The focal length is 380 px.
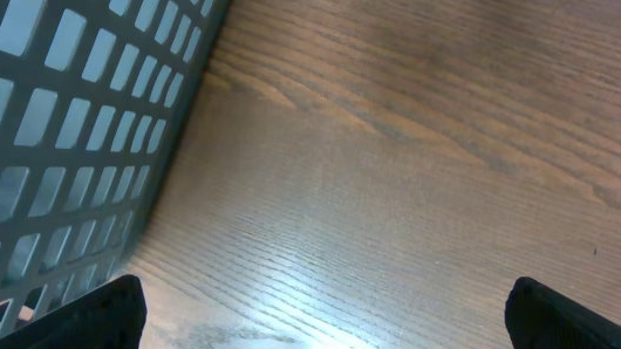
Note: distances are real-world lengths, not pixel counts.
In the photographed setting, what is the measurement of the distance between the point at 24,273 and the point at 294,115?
0.207 meters

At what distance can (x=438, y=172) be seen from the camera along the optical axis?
0.986 ft

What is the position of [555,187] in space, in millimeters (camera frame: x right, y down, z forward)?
(189, 10, 286)

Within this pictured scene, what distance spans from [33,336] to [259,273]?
262 mm

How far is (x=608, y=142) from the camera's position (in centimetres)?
28.0

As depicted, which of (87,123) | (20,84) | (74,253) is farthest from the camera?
(74,253)

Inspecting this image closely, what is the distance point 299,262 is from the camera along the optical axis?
0.319m

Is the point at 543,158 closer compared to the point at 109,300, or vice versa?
the point at 109,300

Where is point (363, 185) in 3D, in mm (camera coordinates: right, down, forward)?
(44, 9, 311)

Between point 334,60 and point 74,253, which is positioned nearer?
point 74,253

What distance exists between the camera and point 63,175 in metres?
0.204

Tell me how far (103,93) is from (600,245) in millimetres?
354

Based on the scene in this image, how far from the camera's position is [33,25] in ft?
0.506

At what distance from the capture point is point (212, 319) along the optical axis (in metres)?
0.331

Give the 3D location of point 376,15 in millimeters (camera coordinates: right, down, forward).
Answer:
(55, -132, 310)

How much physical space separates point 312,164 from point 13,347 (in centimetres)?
26.1

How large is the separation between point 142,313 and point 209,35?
0.257 meters

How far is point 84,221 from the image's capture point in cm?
24.2

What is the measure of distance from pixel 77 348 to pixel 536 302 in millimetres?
96

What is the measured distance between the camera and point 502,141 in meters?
0.293

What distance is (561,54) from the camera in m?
0.286

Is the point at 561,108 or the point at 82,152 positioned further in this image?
the point at 561,108

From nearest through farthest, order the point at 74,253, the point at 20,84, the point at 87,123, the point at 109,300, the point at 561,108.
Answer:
the point at 109,300 → the point at 20,84 → the point at 87,123 → the point at 74,253 → the point at 561,108
